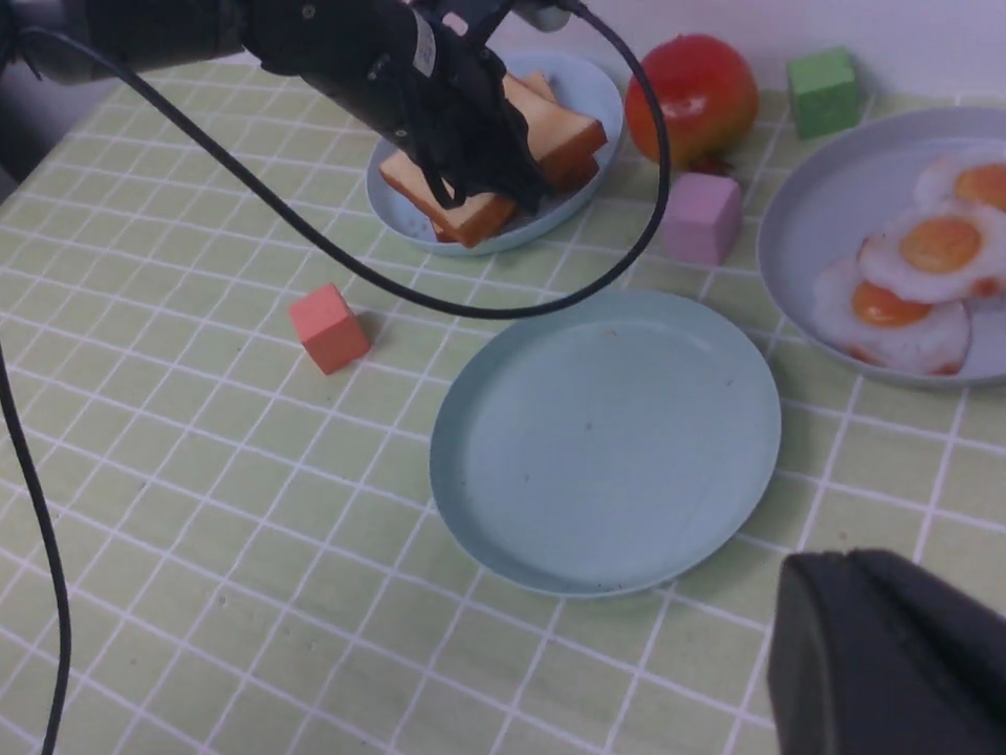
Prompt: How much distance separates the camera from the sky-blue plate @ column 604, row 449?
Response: About 50.8 centimetres.

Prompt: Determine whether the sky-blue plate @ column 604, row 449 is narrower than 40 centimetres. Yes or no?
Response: Yes.

